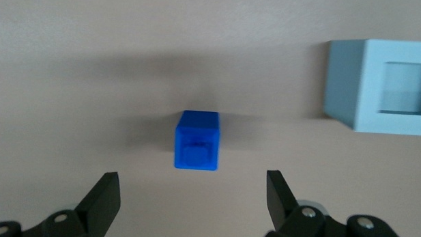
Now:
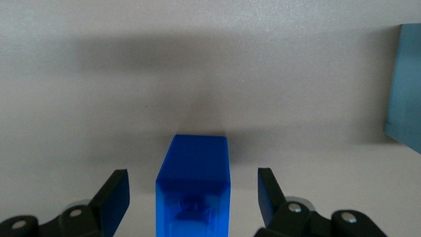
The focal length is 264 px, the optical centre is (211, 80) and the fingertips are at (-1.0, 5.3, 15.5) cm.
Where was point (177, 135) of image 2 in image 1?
[186, 110]
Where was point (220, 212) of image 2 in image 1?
[214, 144]
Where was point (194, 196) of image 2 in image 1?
[197, 142]
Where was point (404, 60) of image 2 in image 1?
[334, 64]
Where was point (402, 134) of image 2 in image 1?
[334, 112]
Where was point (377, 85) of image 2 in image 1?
[317, 79]
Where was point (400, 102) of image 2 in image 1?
[333, 91]
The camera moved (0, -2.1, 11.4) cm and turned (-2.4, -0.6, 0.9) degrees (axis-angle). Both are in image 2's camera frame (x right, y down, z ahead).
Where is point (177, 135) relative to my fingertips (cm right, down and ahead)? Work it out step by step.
In image 1: (186, 110)
Lens distortion: small
Corrected for the turn = (186, 110) rotated by (2.4, 0.6, -0.9) degrees = (189, 99)
Parallax in y = 99 - 135 = -36 px
Pixels from centre = 99 - 80 = 19 px
Depth = (focal length × move down - pixels from centre × move ahead) / parallax = (264 × (-2.1) - 19 × 11.4) / (-36) = (-554.4 - 216.6) / (-36) = -771 / (-36) = 21.4 cm
Right of the camera = (x - centre x) × depth / focal length = (177 - 211) × 21.4 / 264 = -2.8 cm
Down from the camera = (y - centre y) × depth / focal length = (135 - 80) × 21.4 / 264 = 4.5 cm
Offset = (right, down, depth) - fingertips = (-2.8, 4.5, 21.4) - (-1.0, 5.3, 15.5) = (-1.8, -0.8, 5.9) cm
Would the fingertips close on that exact spot? no
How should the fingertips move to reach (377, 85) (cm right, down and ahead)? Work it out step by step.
In image 1: (317, 79)
Lens distortion: small
Corrected for the turn = (317, 79) rotated by (2.4, 0.6, -0.9) degrees = (320, 66)
Parallax in x = 320 - 377 = -57 px
Pixels from centre = 320 - 211 = 109 px
Depth = (focal length × move right - pixels from centre × move ahead) / parallax = (264 × 0 - 109 × 11.4) / (-57) = (0 - 1242.6) / (-57) = -1242.6 / (-57) = 21.8 cm
Right of the camera ≈ 13.9 cm
Down from the camera ≈ 0.4 cm
Offset = (right, down, depth) - fingertips = (13.9, 0.4, 21.8) - (-1.0, 5.3, 15.5) = (14.9, -4.9, 6.3) cm
Would the fingertips close on that exact spot? no
